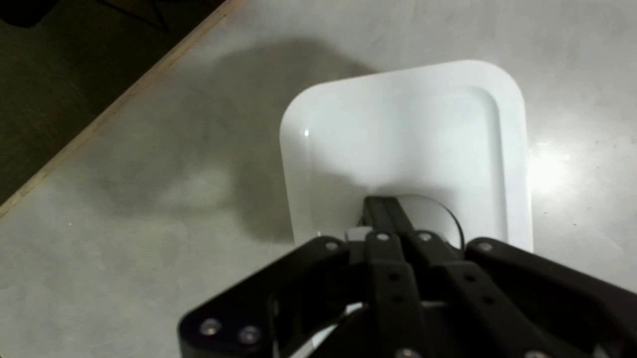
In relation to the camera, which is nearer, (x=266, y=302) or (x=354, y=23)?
(x=266, y=302)

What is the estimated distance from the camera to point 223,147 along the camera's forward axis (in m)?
0.345

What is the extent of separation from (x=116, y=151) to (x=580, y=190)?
0.427 metres

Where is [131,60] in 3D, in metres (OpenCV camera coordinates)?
(-0.616, -0.395, 1.195)

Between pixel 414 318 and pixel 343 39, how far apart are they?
0.897 feet

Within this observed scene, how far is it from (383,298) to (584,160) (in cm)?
30.2

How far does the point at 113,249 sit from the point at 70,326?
125mm

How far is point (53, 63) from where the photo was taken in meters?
1.231

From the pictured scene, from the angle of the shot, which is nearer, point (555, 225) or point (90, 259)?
point (555, 225)

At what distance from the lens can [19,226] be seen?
40.1 cm

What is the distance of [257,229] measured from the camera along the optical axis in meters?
0.360

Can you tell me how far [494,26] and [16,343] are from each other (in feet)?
2.040

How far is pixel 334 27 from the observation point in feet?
1.011

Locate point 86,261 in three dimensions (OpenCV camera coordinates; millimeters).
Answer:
(-254, 88, 399)

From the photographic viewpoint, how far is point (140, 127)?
0.352 metres

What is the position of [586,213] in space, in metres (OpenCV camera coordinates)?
(0.230, 0.028, 0.314)

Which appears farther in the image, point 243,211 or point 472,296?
point 243,211

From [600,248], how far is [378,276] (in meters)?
0.321

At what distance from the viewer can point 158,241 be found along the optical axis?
379 millimetres

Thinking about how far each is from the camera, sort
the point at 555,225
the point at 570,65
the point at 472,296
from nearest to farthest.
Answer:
the point at 472,296 < the point at 570,65 < the point at 555,225

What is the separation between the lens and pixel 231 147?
1.128 feet

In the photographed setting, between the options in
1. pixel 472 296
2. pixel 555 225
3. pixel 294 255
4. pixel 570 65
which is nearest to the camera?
pixel 472 296

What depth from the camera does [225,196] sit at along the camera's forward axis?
0.356 meters
